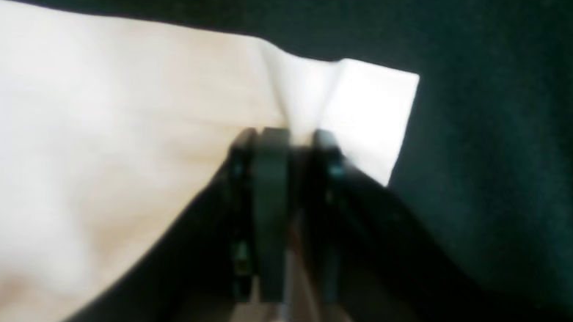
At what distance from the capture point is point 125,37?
0.391ft

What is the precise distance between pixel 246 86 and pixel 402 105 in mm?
46

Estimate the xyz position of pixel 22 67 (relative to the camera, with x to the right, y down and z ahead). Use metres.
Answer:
(-0.076, -0.027, 0.119)

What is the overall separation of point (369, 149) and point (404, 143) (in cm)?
1.1

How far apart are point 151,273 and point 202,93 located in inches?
2.56

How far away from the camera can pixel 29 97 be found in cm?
11.9

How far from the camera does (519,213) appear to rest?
0.392 feet

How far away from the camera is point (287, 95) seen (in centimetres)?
11.9

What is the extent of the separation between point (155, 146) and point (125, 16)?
0.123 feet

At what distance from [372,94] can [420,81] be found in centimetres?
1.4

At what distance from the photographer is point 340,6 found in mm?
117

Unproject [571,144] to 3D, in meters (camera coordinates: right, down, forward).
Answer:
(0.084, -0.005, 0.118)

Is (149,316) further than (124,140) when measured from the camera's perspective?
No

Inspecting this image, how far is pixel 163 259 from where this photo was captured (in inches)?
2.82

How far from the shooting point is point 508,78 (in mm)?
117

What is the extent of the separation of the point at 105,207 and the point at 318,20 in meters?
0.084

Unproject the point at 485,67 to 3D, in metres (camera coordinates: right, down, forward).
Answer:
(0.057, -0.027, 0.117)

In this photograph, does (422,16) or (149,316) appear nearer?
(149,316)

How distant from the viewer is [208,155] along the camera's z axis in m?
0.120

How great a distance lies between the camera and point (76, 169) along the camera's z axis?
0.397 feet
